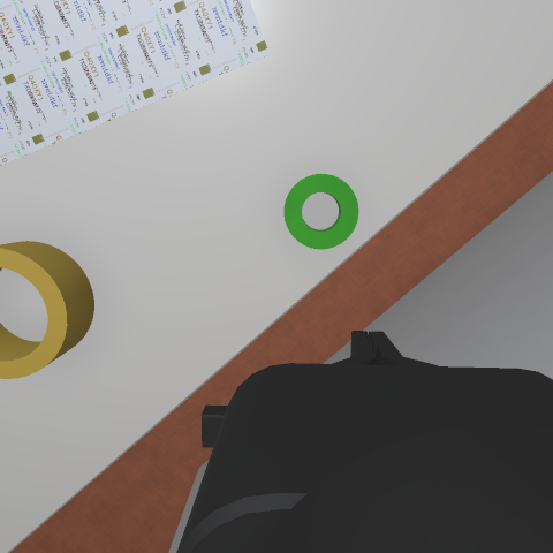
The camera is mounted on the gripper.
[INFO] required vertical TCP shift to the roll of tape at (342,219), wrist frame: up: 0.037m
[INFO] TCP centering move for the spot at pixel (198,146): left: 0.112m, up: 0.096m
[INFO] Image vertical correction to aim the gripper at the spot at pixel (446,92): up
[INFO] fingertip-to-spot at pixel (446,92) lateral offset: right: 0.094m
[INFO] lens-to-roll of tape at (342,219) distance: 0.367m
